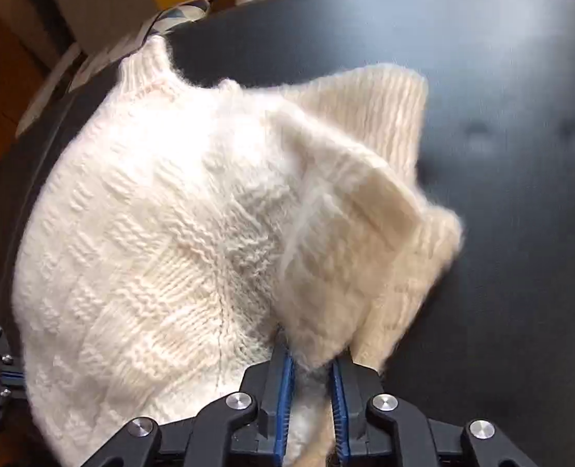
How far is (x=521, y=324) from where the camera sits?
0.159 meters

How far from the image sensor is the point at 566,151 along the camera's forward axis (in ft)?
0.621

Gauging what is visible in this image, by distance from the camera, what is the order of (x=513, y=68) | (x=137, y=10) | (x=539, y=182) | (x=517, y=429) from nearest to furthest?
(x=517, y=429) < (x=539, y=182) < (x=513, y=68) < (x=137, y=10)

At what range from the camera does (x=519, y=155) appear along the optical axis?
8.01 inches

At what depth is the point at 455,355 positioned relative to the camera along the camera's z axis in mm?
166

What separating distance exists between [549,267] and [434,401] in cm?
12.3

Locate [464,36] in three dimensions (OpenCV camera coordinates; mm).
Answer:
(196, -234, 274)

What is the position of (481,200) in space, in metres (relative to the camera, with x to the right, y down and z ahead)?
(0.141, -0.027, 0.201)

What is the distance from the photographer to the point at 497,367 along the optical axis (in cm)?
15.4

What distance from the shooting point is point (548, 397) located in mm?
132

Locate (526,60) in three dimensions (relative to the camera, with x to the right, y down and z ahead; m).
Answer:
(0.256, -0.199, 0.239)

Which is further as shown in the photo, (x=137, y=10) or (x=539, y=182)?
(x=137, y=10)

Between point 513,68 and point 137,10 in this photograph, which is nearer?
point 513,68

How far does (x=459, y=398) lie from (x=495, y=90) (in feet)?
0.889

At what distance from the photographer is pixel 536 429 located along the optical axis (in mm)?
127

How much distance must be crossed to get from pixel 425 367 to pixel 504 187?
146 mm

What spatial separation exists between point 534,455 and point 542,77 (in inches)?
13.69

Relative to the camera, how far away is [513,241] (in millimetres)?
182

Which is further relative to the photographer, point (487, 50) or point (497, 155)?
point (487, 50)

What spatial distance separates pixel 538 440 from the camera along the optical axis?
123 millimetres

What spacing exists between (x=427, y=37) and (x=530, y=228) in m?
0.245

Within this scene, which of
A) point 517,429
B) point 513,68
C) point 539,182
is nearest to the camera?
point 517,429

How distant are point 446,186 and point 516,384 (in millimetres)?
149
